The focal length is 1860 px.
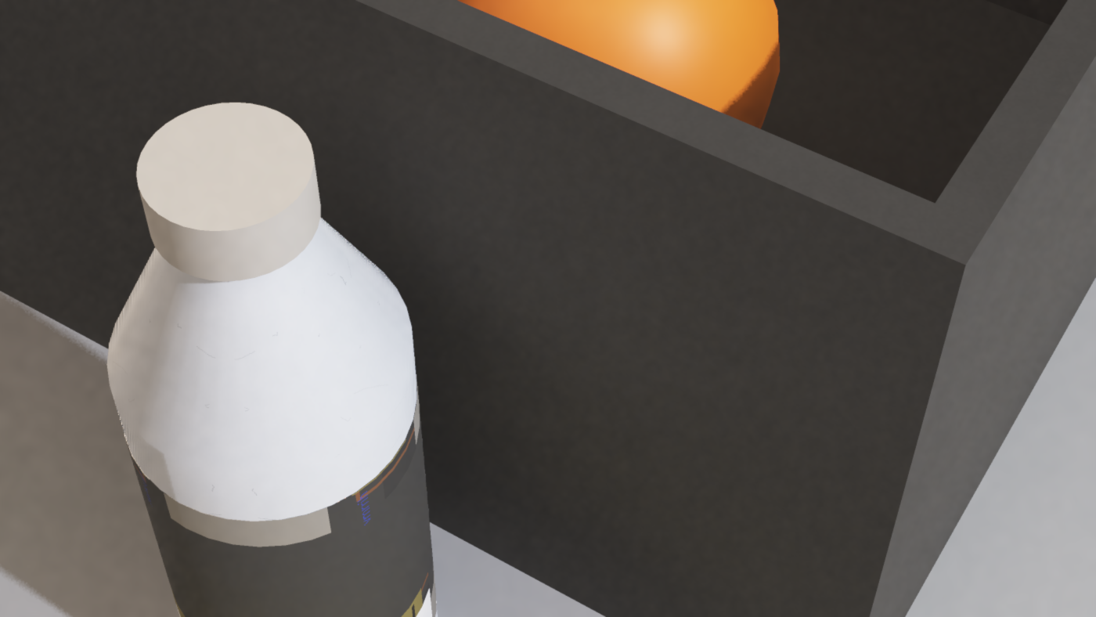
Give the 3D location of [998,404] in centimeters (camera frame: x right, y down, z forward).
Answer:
(10.5, 2.2, 43.1)

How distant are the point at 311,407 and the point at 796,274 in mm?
90

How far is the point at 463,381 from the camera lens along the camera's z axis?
0.41 meters

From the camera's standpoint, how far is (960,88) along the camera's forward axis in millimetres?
559

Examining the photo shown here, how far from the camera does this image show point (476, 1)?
0.39 meters

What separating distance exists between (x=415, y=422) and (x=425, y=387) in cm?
5.2

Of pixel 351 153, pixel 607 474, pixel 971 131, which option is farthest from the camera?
pixel 971 131

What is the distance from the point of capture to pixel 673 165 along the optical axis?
1.046 ft

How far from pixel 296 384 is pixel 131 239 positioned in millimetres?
133

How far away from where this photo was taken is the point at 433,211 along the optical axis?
1.210ft

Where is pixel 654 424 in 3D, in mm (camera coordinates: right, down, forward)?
(22, 24, 378)

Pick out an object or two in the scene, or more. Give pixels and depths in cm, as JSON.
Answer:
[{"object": "bottle", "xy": [268, 386], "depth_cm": 33.0}]

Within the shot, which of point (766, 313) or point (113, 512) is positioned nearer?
point (766, 313)

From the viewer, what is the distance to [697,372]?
35.7 centimetres

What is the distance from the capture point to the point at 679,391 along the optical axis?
36.5cm

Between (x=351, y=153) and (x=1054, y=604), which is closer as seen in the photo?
(x=351, y=153)

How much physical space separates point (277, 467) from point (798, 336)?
9.7cm

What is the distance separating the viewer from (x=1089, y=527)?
465 millimetres
